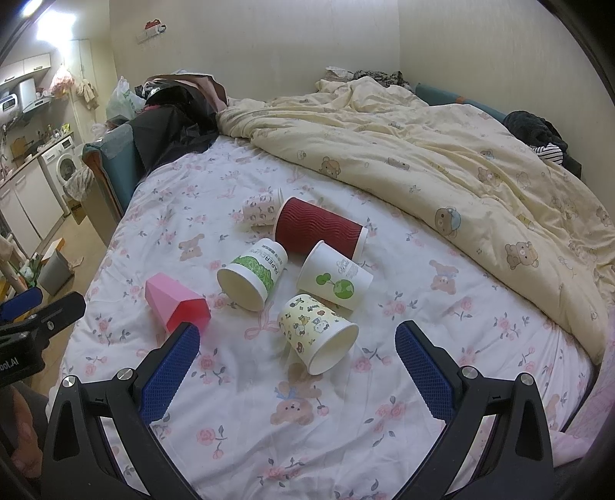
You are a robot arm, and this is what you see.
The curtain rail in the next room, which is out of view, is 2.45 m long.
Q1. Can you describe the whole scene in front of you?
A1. I see several paper cups lying on their sides on a bed with a flowered sheet, with a cream bear-print duvet pushed toward the back and right. Behind the bed are plain pale walls, and on the left there is a kitchen area with white cabinets and a washing machine. Black gripper fingers with blue pads reach in from the bottom of the view.

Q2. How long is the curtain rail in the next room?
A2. The curtain rail in the next room is 2.45 m long.

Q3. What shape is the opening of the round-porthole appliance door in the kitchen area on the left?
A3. Round, like a circle

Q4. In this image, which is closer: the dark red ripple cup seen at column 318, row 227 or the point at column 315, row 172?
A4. Comparing how far the dark red ripple cup seen at column 318, row 227 and the point at column 315, row 172 are from the camera, the nearer is the dark red ripple cup seen at column 318, row 227.

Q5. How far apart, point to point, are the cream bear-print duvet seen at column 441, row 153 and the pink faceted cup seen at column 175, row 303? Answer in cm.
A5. The estimated distance from the pink faceted cup seen at column 175, row 303 to the cream bear-print duvet seen at column 441, row 153 is 68.9 cm.

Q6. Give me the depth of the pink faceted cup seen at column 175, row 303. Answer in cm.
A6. Along the camera's viewing axis, the pink faceted cup seen at column 175, row 303 is 24.2 cm out.

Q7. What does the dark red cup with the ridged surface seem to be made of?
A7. Corrugated paper or card

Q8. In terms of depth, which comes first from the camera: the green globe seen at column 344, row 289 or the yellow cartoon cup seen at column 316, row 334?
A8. Comparing the green globe seen at column 344, row 289 with the yellow cartoon cup seen at column 316, row 334, the nearer to the camera is the yellow cartoon cup.

